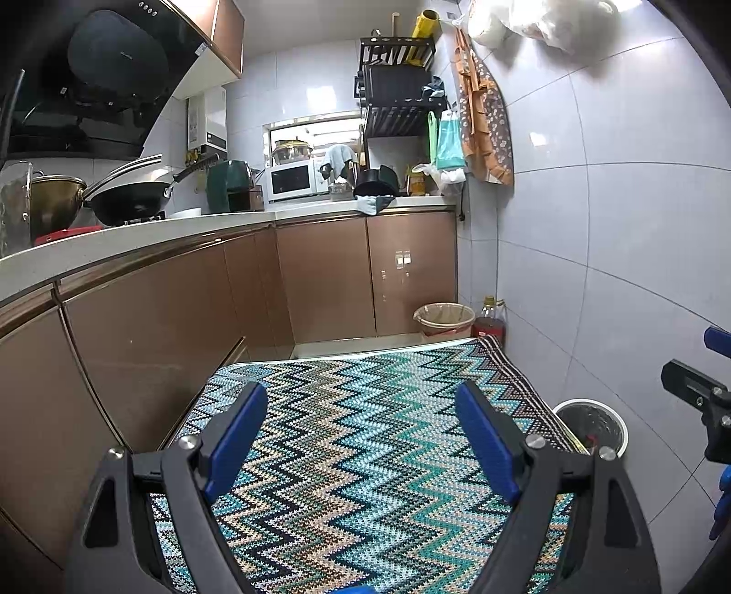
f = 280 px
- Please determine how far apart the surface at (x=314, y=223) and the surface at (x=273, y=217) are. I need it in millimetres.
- About 204 mm.
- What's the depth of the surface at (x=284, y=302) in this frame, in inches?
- Roughly 54.6 in from the viewpoint.
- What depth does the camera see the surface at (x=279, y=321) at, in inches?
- Approximately 50.5 in.
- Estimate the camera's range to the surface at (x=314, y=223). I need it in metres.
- The surface at (x=314, y=223) sits about 1.309 m away.
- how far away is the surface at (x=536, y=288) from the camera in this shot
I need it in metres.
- I'd say 0.926 m.
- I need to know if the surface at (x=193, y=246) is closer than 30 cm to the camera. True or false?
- false
